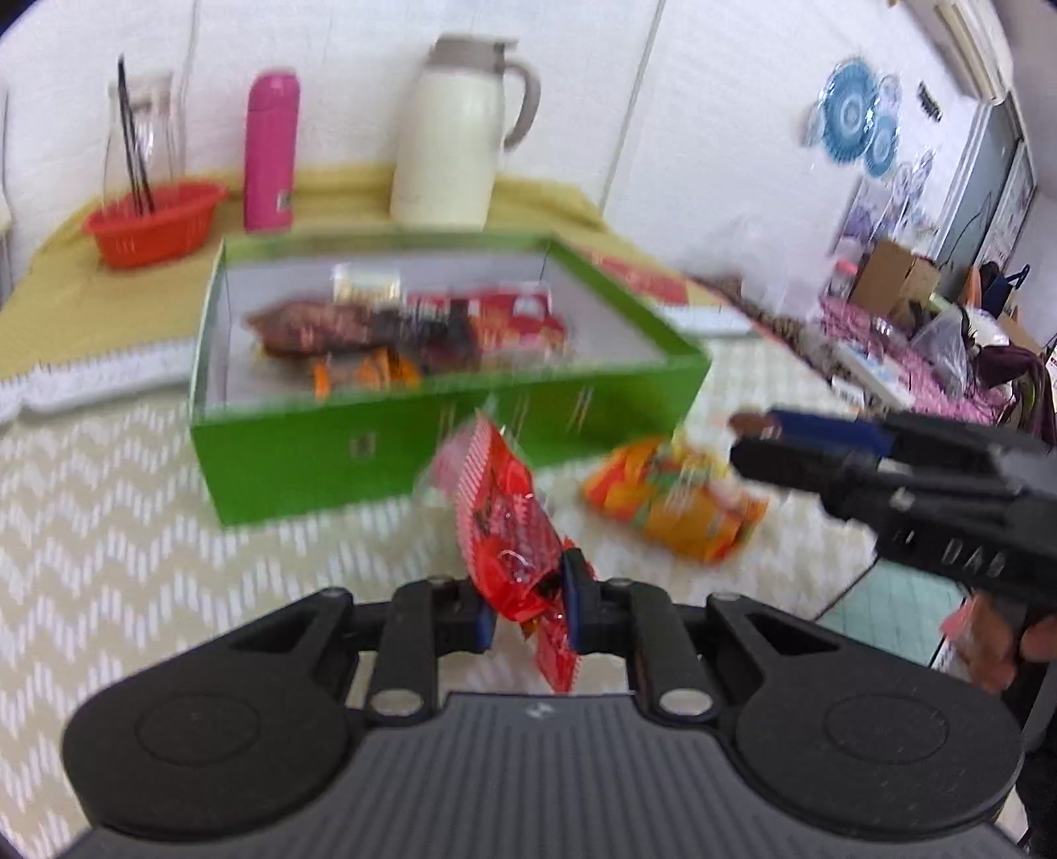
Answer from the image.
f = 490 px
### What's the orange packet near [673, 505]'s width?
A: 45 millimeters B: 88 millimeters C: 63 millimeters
B

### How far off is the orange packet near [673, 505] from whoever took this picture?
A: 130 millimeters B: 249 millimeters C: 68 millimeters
B

